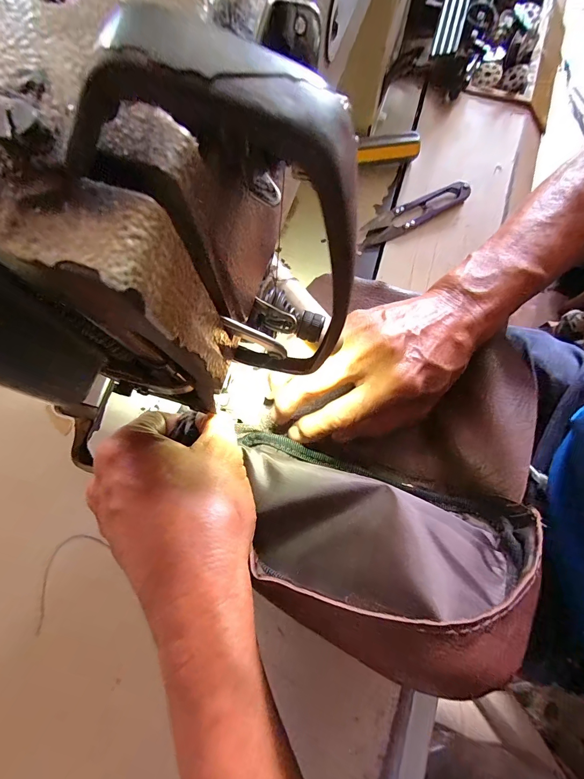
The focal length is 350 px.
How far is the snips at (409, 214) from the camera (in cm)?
29.9
